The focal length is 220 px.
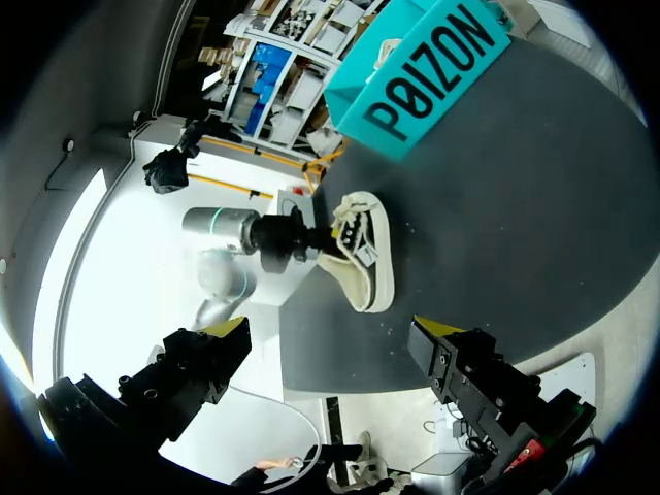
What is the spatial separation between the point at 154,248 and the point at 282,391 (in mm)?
1573

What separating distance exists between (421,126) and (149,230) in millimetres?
2186

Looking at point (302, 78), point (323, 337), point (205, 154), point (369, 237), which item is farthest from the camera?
point (205, 154)

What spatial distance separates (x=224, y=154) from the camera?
210.6 centimetres

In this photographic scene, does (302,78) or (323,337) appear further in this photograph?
(302,78)

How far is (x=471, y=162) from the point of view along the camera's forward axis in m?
0.265

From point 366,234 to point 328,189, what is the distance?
369 mm

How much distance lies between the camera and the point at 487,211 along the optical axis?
23.6 cm

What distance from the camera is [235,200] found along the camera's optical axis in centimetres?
213.6

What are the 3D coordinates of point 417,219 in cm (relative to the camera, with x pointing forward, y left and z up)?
(35.3, -14.6, 4.4)

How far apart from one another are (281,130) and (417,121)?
2247 mm

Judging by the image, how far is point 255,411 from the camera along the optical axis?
1231mm

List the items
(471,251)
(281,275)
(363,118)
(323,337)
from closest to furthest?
(471,251)
(363,118)
(323,337)
(281,275)

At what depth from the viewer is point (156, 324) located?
1.184m

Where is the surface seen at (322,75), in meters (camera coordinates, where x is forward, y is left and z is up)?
(1.723, 0.099, 1.716)

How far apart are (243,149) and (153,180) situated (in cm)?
107.2

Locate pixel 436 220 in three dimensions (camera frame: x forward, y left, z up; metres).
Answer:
(0.315, -0.165, 0.039)

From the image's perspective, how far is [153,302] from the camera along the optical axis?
1248 millimetres

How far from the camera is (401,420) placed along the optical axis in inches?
38.37

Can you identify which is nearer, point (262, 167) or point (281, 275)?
point (281, 275)

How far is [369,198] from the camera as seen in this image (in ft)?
1.418

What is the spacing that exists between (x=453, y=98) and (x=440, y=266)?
0.307 meters

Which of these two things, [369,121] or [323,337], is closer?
[369,121]
